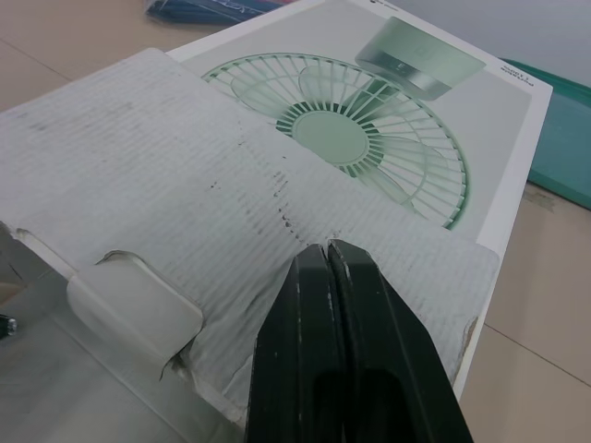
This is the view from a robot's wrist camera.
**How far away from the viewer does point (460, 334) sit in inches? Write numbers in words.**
four inches

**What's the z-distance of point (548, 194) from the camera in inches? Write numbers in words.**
twelve inches

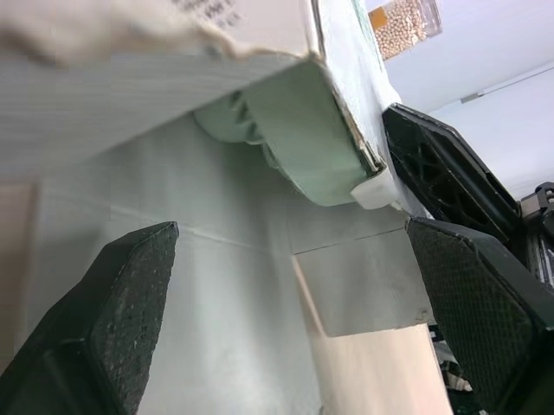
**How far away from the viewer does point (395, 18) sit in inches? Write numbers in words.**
seventeen inches

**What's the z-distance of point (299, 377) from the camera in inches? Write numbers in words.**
seven inches

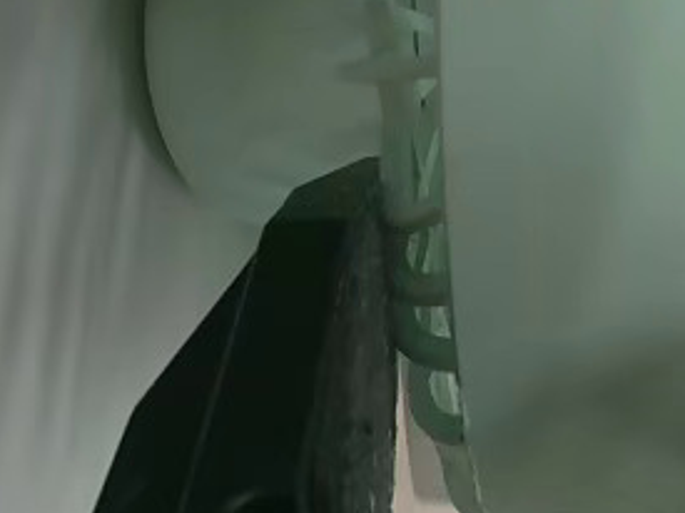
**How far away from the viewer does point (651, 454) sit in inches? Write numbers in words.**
three inches

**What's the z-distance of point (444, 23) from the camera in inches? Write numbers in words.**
three inches

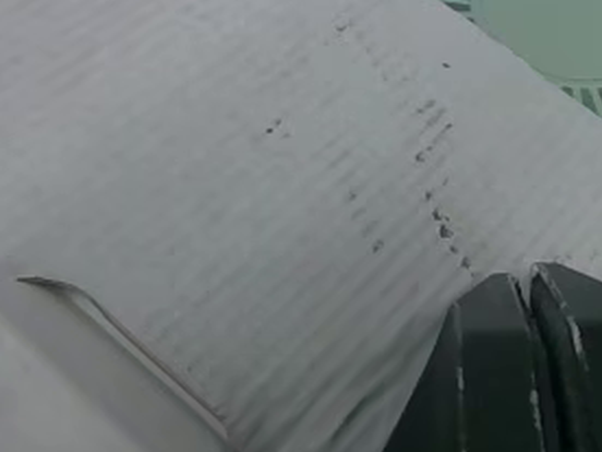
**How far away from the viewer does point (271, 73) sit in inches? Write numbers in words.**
five inches

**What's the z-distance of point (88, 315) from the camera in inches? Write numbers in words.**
four inches

